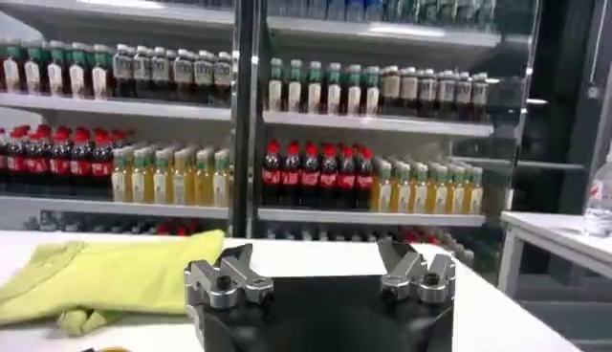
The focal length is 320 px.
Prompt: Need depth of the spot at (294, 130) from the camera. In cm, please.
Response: 143.0 centimetres

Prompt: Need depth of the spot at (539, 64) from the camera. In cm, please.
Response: 207.1 centimetres

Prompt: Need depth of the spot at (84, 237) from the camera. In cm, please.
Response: 63.1 centimetres

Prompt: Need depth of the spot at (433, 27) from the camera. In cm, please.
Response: 123.3 centimetres

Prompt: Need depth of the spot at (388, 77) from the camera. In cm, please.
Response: 121.2 centimetres

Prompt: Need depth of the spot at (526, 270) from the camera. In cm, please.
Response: 231.8 centimetres

